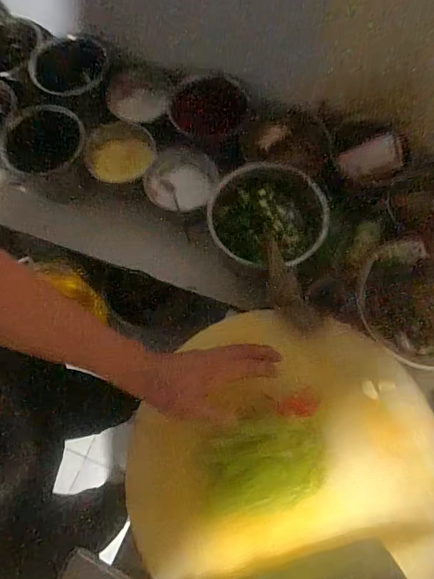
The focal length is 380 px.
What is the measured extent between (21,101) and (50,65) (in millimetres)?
82

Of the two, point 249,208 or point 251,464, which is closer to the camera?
point 251,464

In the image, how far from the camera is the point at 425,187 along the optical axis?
601mm

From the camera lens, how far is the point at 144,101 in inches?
24.66

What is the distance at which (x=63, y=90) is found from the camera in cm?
65.0

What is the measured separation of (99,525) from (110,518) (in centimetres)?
1.5

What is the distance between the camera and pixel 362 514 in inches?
18.12

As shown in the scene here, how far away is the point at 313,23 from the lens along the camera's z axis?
0.481 m

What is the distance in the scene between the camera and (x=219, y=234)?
23.41 inches

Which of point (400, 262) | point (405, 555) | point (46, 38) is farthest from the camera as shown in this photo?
point (46, 38)

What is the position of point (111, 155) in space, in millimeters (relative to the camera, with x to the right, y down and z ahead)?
(-189, -241, 681)

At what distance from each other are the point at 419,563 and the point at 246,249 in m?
0.448

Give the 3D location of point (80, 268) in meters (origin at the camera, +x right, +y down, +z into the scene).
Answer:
(-0.225, -0.034, 0.625)

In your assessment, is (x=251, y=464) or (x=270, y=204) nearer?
(x=251, y=464)

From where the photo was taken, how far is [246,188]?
1.923 ft

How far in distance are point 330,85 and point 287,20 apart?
142mm

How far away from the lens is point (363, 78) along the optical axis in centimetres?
56.7

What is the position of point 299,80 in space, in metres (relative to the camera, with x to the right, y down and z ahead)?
(0.124, -0.314, 0.569)

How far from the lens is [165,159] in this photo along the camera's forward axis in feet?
2.157

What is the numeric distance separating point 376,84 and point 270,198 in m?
0.230

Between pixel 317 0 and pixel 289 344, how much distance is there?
42.5 centimetres

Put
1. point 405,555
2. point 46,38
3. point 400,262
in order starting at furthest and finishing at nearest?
point 46,38 → point 400,262 → point 405,555

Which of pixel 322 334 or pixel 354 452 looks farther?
pixel 322 334
